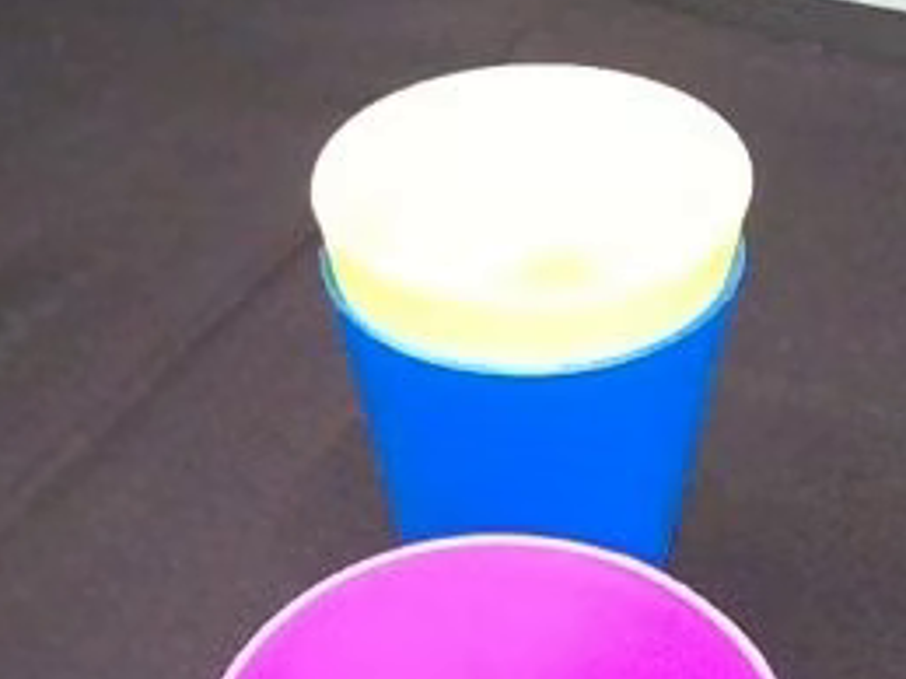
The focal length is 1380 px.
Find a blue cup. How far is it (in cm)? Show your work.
Pixel: (568, 453)
Opposite edges: (367, 418), (710, 403)
Span in the image = √((710 - 367)² + (418 - 403)²) = 343 px
Physical span ≈ 5.2 cm
Distance from the camera = focal length · physical span / span in the image = 1380 · 5.2 / 343 = 20.9 cm
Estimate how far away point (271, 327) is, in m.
0.333
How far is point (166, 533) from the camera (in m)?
0.286
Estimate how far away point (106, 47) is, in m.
0.444
